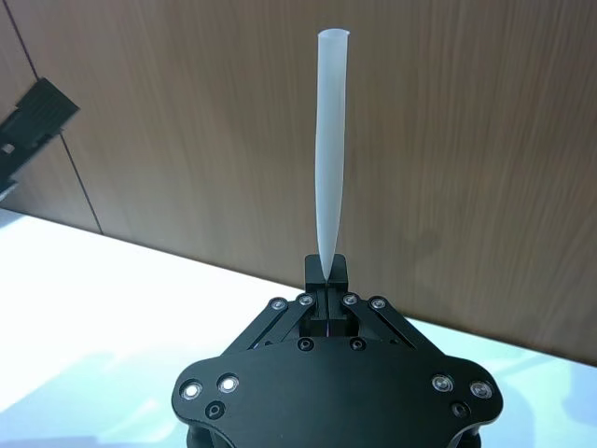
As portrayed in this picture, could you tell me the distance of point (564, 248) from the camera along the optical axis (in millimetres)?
295

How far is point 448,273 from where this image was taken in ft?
1.151

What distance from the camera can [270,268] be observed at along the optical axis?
1.515 feet

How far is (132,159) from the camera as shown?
1.595ft

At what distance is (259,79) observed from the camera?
0.346 meters

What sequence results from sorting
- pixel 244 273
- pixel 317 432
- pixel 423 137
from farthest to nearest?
1. pixel 244 273
2. pixel 423 137
3. pixel 317 432

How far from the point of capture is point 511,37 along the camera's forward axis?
252mm

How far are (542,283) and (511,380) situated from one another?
0.330 feet

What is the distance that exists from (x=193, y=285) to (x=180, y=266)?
52 millimetres

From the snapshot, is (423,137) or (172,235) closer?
(423,137)

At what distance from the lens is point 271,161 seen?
0.385 meters

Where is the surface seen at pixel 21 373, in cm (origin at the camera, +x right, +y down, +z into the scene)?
(-30.3, 16.3, 39.5)

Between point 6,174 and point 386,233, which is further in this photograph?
point 386,233

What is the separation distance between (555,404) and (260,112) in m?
0.385

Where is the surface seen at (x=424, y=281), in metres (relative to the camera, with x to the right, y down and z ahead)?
(0.125, 0.058, 0.367)

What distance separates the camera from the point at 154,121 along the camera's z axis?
43.5 cm

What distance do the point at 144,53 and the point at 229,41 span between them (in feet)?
0.381

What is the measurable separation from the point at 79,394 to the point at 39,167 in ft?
1.385

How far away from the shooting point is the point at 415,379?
0.107m

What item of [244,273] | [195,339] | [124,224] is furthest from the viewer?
[124,224]

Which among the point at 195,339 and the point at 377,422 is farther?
the point at 195,339

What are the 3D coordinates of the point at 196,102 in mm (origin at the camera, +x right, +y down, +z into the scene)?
(-112, -131, 393)

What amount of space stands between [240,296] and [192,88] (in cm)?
25.3
